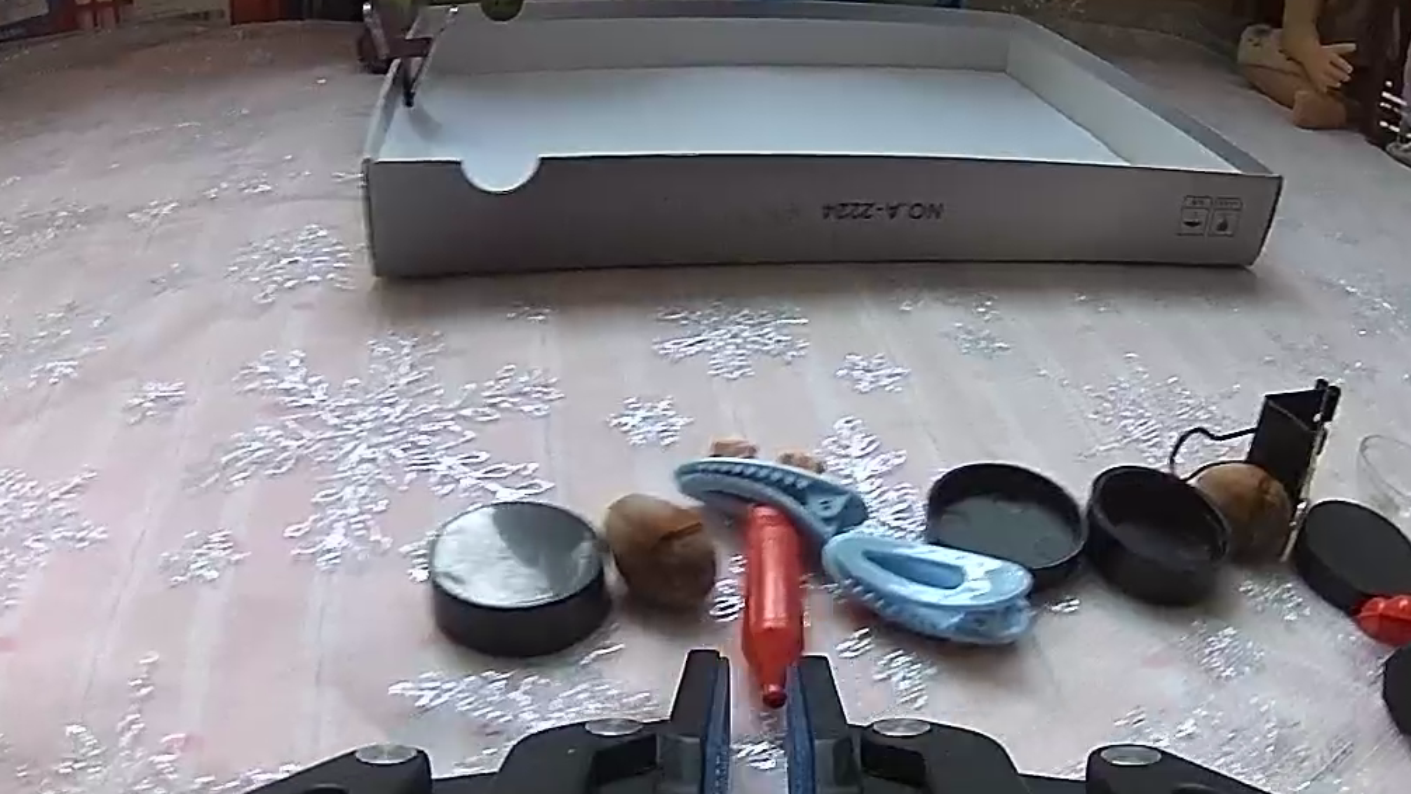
[request] If this photo were mirrored top-to-bottom, would the binder clip appear on the right or left of the brown nut located at (659, 549)?
[reply] Right
[request] With a barrier placed midway between the binder clip and the black cap located at (519, 573), which side of it in the image, left or right, would the arm reach to grab the binder clip?
[reply] Right
